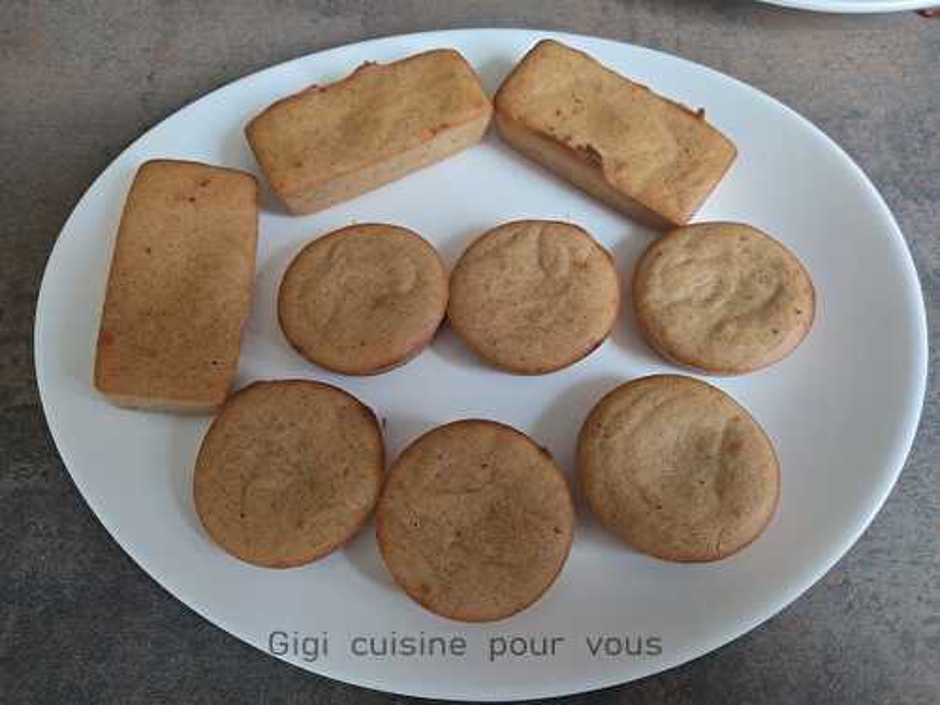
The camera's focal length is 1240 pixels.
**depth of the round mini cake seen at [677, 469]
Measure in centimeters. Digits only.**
38.1

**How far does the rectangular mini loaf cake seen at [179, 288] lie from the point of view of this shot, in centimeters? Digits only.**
40.0

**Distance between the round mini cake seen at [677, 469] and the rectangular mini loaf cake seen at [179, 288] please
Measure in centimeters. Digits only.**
16.8

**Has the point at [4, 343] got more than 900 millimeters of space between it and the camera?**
no

